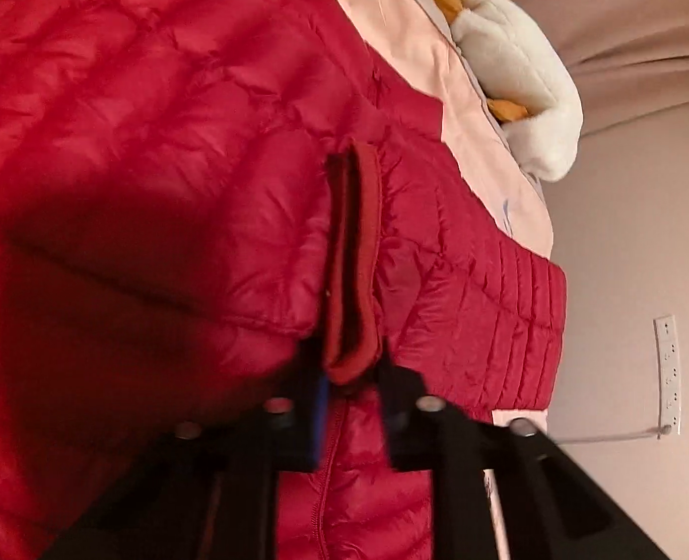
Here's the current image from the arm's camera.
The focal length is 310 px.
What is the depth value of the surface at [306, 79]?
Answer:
Somewhere near 0.122 m.
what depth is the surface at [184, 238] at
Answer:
0.082 m.
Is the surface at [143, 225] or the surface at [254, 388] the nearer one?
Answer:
the surface at [143, 225]
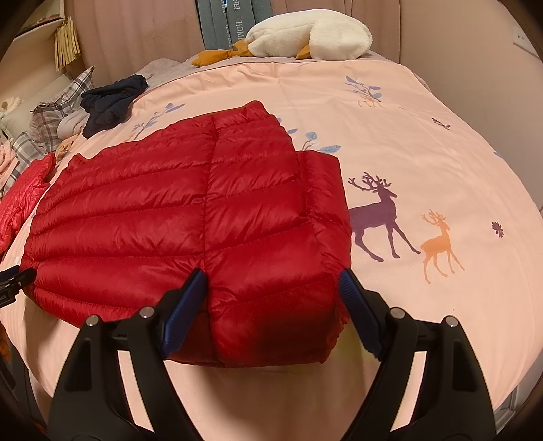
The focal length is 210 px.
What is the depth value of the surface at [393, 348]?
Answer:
Somewhere near 0.051 m.
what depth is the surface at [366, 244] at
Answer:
0.169 m.
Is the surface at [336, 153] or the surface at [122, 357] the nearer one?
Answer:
the surface at [122, 357]
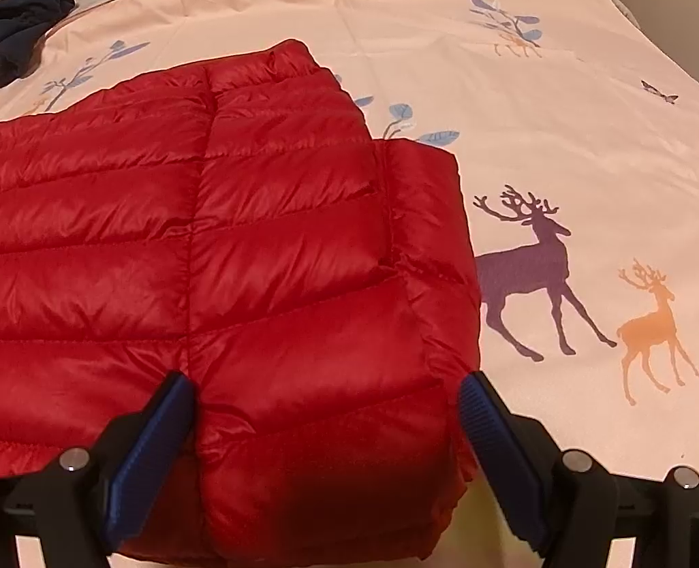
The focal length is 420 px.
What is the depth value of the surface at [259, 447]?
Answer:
Somewhere near 0.103 m.
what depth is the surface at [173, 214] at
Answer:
0.134 m.
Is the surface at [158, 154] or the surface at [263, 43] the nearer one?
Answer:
the surface at [158, 154]
